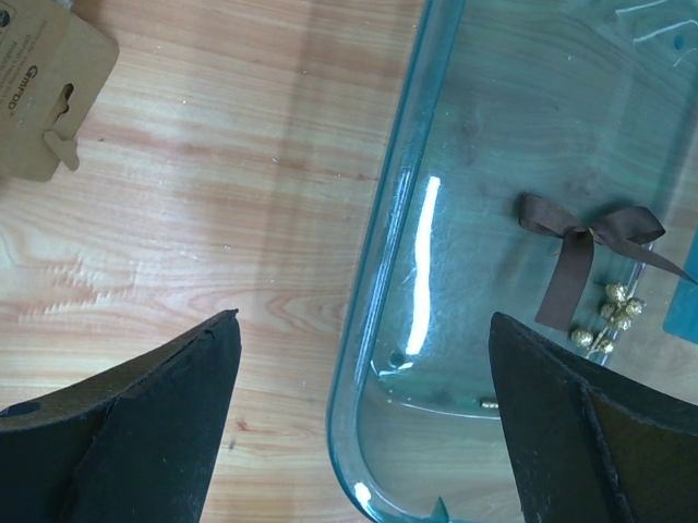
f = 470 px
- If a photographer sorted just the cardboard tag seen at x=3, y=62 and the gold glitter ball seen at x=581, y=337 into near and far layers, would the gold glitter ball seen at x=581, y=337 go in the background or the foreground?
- the background
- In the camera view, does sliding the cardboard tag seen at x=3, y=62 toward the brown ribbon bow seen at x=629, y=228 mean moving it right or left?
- right
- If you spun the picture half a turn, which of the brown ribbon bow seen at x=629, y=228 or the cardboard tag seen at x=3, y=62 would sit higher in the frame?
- the brown ribbon bow
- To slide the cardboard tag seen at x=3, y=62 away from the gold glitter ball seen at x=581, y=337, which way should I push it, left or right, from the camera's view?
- left
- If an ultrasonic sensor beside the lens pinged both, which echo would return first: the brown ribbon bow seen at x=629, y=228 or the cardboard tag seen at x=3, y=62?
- the cardboard tag
